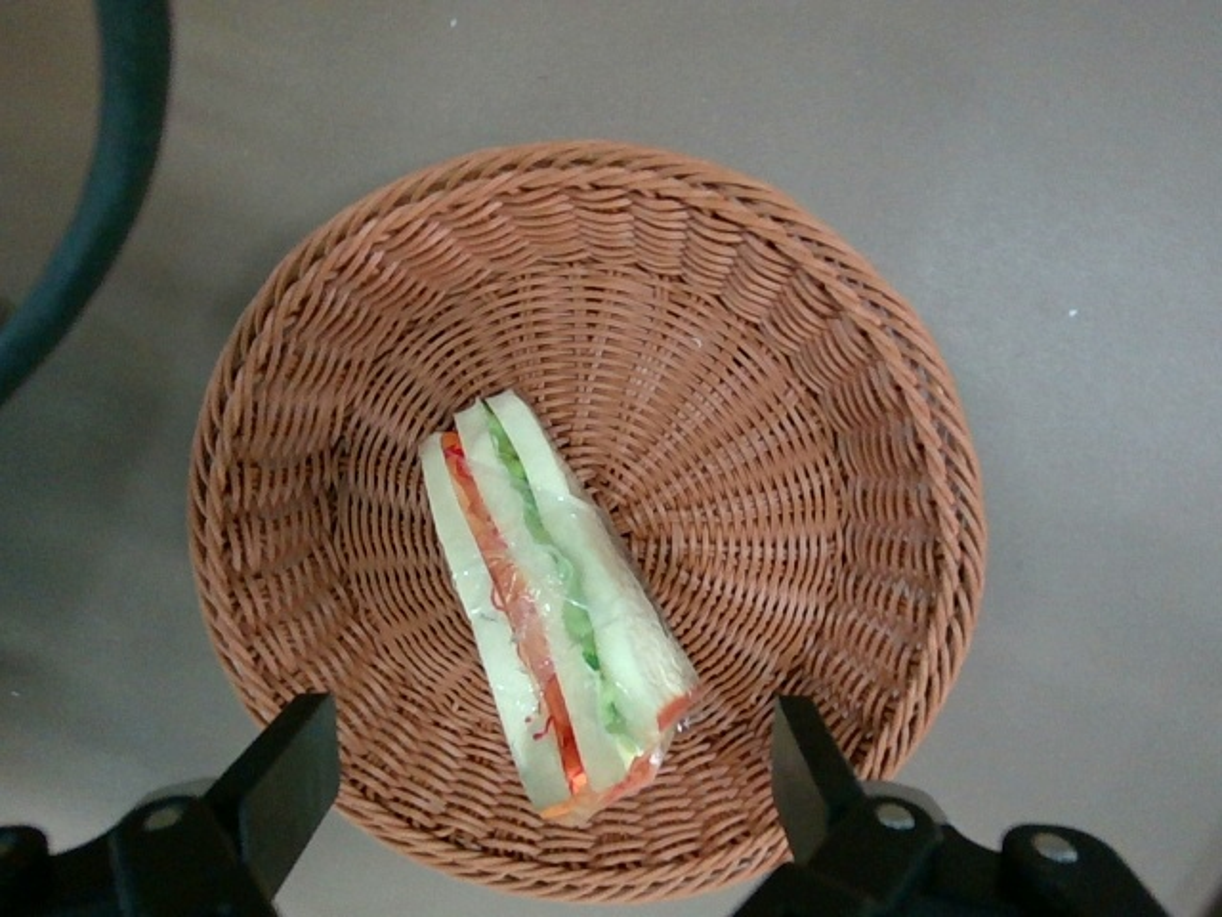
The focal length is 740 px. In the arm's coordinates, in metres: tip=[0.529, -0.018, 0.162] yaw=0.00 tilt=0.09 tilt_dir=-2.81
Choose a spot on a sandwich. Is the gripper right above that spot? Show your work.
Sandwich: pixel (592, 679)
Spot straight below the gripper: (594, 590)
Offset right in the picture ≈ 0.001 m
Offset up in the picture ≈ -0.020 m
Picture right, in the arm's axes = (cos(yaw), sin(yaw)) = (cos(0.00), sin(0.00)) = (1.000, 0.000)
Picture up, in the arm's axes = (-sin(yaw), cos(yaw)) = (0.000, 1.000)
Move = offset right * picture right + offset up * picture up = 0.001 * (1.000, 0.000) + (-0.020) * (0.000, 1.000) = (0.001, -0.020) m
Goal = tip + move = (0.529, -0.018) + (0.001, -0.020) = (0.530, -0.038) m
Length of the move = sqrt(0.001^2 + (-0.020)^2) = 0.02002 m
Lined up (within 0.02 m)? 0.02002 >= 0.02, so no
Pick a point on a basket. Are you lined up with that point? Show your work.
Basket: pixel (757, 411)
Spot straight below the gripper: (594, 590)
Offset right in the picture ≈ 0.058 m
Offset up in the picture ≈ 0.047 m
Picture right, in the arm's axes = (cos(yaw), sin(yaw)) = (cos(0.00), sin(0.00)) = (1.000, 0.000)
Picture up, in the arm's axes = (-sin(yaw), cos(yaw)) = (0.000, 1.000)
Move = offset right * picture right + offset up * picture up = 0.058 * (1.000, 0.000) + 0.047 * (0.000, 1.000) = (0.058, 0.047) m
Goal = tip + move = (0.529, -0.018) + (0.058, 0.047) = (0.587, 0.029) m
Length of the move = sqrt(0.058^2 + 0.047^2) = 0.075 m
Lined up (within 0.02 m)? 0.075 >= 0.02, so no
